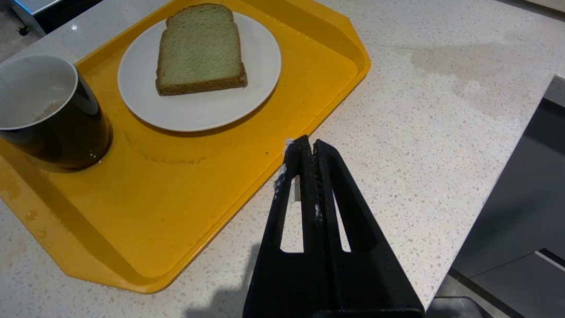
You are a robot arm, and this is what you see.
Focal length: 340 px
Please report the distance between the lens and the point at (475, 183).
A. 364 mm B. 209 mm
A.
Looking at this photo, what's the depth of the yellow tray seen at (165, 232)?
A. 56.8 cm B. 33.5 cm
B.
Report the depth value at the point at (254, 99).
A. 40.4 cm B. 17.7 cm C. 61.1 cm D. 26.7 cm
A.
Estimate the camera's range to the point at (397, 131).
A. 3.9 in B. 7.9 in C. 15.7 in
C.
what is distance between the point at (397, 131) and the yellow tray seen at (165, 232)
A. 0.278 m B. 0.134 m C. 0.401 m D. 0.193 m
A.
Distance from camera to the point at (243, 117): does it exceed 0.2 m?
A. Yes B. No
A.
